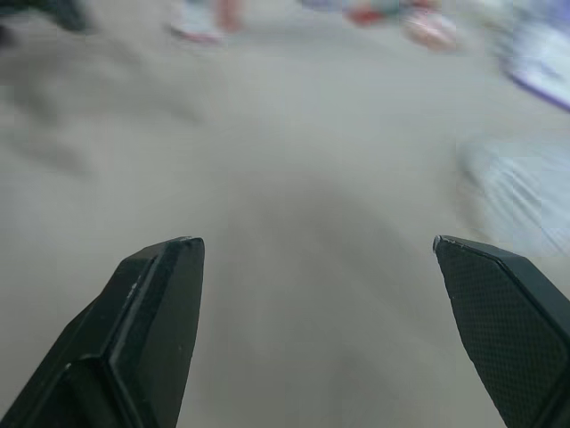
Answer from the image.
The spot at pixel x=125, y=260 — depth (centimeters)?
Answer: I'd say 7.3 cm.
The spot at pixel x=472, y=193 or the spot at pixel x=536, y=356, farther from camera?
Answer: That's the spot at pixel x=472, y=193.
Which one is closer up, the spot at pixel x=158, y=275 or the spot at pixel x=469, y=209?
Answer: The spot at pixel x=158, y=275, by the look of it.
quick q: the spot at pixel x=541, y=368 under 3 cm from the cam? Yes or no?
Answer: no
